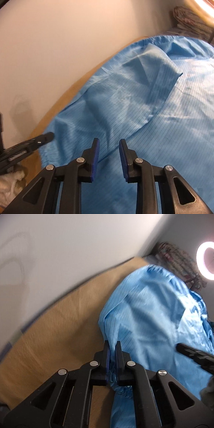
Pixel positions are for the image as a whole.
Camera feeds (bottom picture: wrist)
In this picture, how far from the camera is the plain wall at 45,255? Approx. 8.6cm.
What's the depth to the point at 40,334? Approx. 12.2cm.
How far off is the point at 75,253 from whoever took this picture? Approx. 12.9cm.
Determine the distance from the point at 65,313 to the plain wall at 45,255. Approx. 9.4cm.
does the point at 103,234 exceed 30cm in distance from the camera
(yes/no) No.
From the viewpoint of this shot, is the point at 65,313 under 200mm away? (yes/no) Yes.
